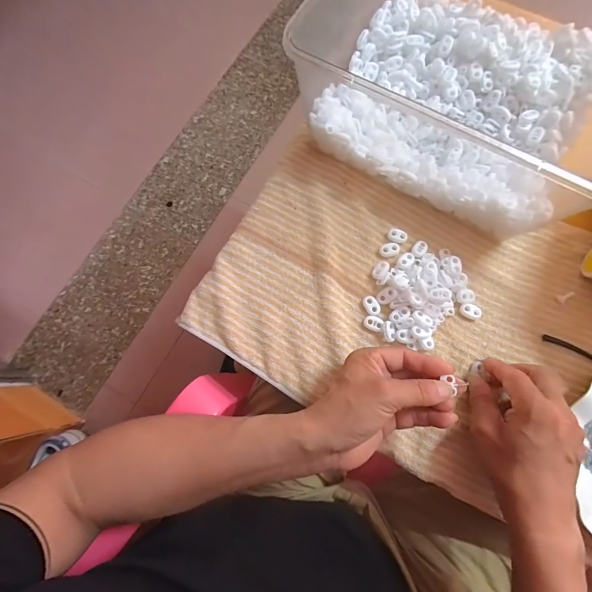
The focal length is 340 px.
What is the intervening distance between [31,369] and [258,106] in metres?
0.963

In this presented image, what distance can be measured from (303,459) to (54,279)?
1.235 m

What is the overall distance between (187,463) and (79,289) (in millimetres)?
806

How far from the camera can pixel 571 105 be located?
36.7 centimetres

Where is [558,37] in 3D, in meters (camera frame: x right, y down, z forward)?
(0.302, -0.298, 0.387)

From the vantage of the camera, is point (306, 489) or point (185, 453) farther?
point (306, 489)

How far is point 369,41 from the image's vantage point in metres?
0.398

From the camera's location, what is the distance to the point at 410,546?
1.275 ft

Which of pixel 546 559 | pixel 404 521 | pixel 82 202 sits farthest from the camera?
pixel 82 202

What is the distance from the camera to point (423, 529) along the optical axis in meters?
0.417

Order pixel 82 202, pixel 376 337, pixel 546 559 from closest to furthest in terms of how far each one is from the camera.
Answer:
pixel 546 559, pixel 376 337, pixel 82 202

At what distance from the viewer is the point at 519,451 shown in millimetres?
269

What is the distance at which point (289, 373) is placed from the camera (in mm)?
355

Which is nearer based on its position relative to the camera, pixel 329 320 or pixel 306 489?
pixel 329 320

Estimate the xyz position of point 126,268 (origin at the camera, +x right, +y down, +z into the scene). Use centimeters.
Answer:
(-46.1, -7.4, 91.8)

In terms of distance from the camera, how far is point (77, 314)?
2.902ft

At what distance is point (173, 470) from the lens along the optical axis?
28.5 centimetres

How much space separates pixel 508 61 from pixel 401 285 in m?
0.283

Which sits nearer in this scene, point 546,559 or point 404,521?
point 546,559

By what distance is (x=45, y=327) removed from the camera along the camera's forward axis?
34.11 inches

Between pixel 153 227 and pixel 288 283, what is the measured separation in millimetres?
706

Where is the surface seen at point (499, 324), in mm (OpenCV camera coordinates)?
(220, 31, 363)

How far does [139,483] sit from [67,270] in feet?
3.809
